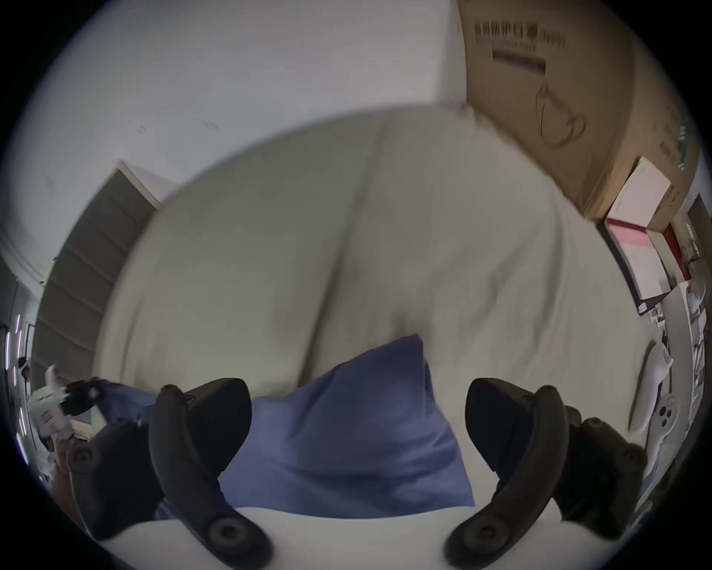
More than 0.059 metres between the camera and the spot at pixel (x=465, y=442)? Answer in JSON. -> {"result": true}
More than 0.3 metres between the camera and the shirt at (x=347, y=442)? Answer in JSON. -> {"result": false}
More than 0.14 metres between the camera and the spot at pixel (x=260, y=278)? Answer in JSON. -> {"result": true}
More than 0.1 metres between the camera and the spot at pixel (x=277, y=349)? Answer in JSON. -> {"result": true}
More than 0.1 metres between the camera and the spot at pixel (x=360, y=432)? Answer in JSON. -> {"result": true}
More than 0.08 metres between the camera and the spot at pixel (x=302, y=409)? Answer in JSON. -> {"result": true}
